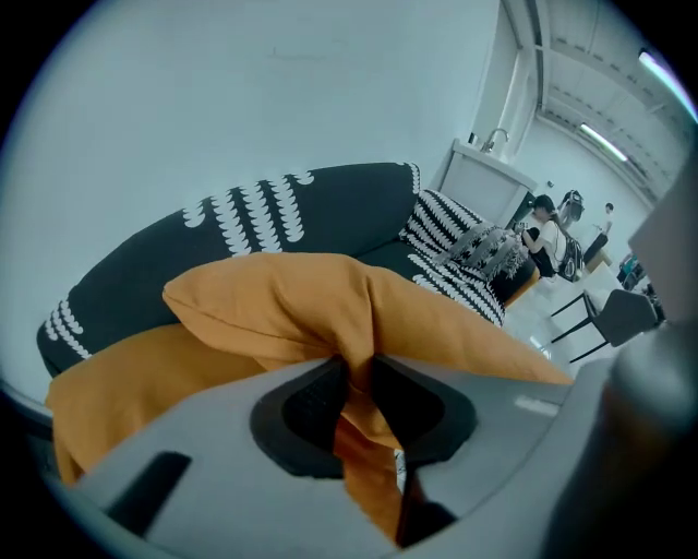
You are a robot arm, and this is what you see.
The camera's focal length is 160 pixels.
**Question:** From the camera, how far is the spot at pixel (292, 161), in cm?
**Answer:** 36.5 cm

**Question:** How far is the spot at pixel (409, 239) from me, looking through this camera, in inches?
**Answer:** 27.5 in

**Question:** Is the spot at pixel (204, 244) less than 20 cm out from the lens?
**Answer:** no

